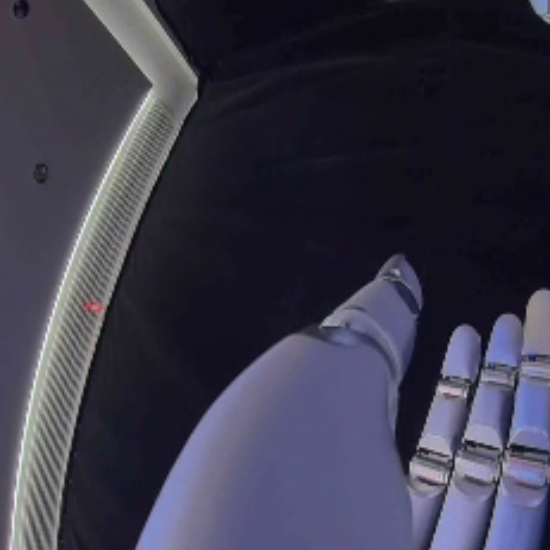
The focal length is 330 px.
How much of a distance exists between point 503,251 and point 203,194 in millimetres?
1053

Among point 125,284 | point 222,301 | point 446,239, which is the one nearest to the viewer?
point 446,239

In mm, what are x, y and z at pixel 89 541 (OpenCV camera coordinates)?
(-702, 670, 899)

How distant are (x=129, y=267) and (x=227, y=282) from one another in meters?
0.599

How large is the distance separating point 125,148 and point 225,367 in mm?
1118

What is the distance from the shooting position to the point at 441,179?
806mm

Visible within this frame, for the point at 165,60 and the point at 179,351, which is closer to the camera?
the point at 179,351

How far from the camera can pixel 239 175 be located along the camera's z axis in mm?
1230

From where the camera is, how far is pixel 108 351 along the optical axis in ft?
4.015

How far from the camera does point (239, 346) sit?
34.97 inches

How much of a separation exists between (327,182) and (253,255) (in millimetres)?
284

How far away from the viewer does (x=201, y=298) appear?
3.435ft

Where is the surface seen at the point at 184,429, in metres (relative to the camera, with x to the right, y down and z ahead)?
(-0.267, 0.332, 0.868)

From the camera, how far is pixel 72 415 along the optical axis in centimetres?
115.8

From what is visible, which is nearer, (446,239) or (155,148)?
(446,239)

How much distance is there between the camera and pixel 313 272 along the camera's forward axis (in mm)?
867

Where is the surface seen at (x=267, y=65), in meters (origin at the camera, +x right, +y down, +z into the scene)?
(-0.070, -0.829, 1.554)

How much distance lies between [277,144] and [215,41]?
860 mm

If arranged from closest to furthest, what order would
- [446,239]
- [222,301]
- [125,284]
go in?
[446,239] < [222,301] < [125,284]

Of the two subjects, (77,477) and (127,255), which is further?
(127,255)

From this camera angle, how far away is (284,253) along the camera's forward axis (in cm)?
94.7

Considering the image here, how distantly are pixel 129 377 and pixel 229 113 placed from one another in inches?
39.11

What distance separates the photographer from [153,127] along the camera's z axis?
1.618 metres
